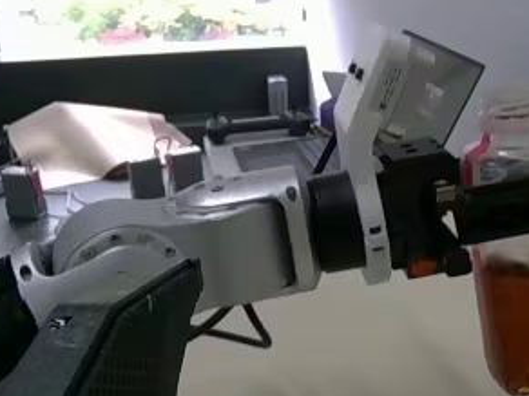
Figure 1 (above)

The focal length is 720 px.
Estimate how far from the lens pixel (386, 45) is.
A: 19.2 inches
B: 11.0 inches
B
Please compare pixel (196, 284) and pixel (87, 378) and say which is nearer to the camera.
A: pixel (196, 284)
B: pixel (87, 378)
B
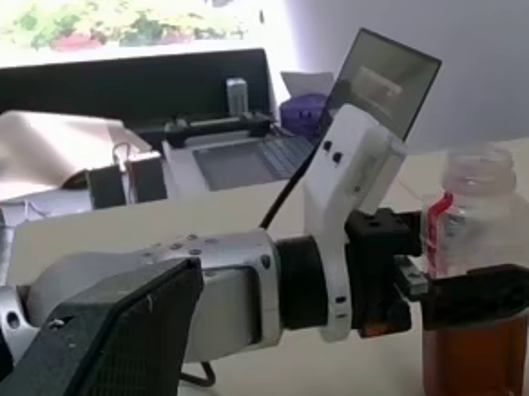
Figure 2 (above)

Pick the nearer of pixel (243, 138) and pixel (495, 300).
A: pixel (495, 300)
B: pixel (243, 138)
A
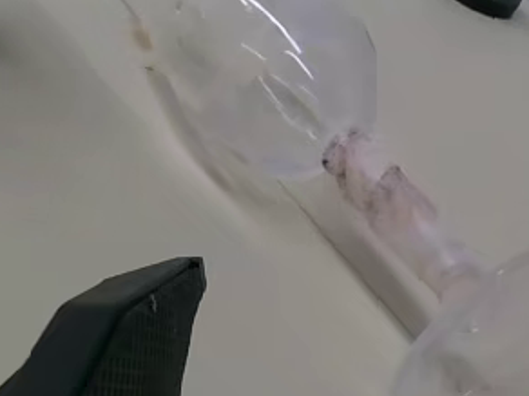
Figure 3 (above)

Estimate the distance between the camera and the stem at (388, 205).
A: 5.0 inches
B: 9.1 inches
B
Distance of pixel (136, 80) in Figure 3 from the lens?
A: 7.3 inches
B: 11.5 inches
B
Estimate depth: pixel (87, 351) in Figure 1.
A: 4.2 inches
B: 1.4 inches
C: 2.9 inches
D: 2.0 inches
C
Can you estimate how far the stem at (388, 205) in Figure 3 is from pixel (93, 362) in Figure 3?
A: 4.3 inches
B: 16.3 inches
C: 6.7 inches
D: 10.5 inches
C
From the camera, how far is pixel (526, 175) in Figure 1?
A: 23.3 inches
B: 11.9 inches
B
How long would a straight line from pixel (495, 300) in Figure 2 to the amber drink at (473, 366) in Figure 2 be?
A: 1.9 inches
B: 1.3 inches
A
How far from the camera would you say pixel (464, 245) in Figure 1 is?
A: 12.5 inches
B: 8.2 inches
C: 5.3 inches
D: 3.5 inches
A
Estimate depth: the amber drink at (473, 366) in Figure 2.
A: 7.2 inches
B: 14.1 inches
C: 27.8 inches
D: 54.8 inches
B
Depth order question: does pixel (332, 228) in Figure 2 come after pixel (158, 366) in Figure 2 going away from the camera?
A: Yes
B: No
A
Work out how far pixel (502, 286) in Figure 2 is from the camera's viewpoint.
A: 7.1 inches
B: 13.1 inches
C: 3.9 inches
B
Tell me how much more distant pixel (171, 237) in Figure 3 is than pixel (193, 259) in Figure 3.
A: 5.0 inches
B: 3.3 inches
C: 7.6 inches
A
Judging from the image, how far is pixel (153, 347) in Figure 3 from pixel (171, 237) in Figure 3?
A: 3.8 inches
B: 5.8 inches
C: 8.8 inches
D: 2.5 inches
B
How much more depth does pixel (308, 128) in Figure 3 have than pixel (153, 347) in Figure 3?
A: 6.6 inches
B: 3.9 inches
A
